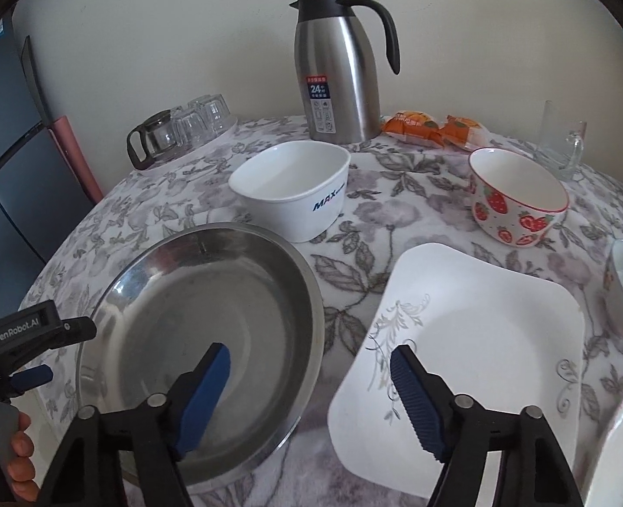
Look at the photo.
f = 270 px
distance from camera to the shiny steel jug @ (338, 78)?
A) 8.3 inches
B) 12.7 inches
B) 12.7 inches
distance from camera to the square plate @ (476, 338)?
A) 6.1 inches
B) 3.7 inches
A) 6.1 inches
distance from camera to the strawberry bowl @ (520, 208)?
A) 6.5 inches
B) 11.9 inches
A) 6.5 inches
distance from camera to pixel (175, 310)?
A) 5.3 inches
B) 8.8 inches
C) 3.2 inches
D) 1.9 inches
B) 8.8 inches
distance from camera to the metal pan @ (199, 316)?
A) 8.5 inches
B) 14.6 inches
A) 8.5 inches
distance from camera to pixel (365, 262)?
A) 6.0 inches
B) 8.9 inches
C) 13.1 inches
B) 8.9 inches
